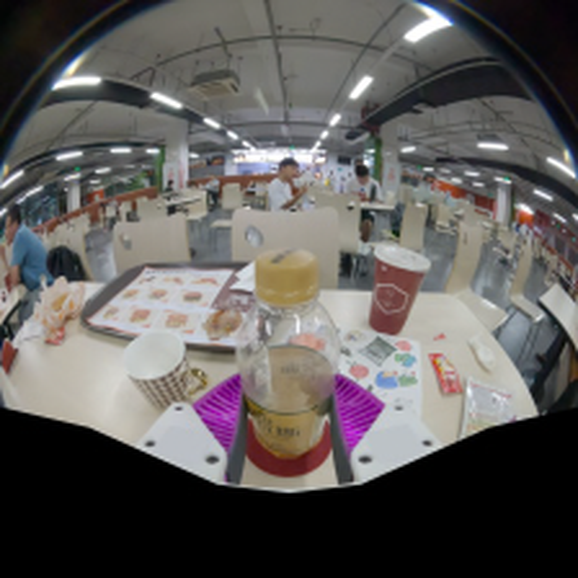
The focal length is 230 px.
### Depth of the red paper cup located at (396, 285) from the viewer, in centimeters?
28.9 cm.

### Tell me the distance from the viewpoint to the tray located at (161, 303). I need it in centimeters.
38.2 cm.

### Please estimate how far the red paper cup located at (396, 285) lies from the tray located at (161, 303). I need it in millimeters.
407 mm.

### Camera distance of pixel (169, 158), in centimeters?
498.0 cm.

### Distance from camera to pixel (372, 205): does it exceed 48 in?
Yes.

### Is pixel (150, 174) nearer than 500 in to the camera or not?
Yes.

